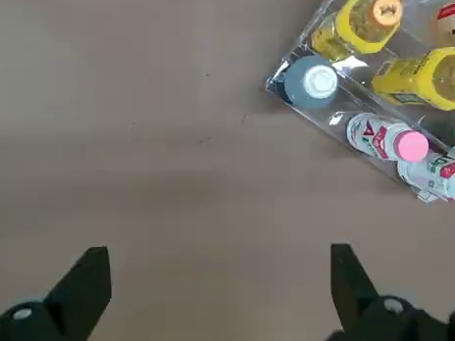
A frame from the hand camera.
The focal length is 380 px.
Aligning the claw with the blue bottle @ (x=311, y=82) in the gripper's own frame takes 8.6cm right and 5.9cm up.
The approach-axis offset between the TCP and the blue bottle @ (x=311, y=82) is 29.9cm.
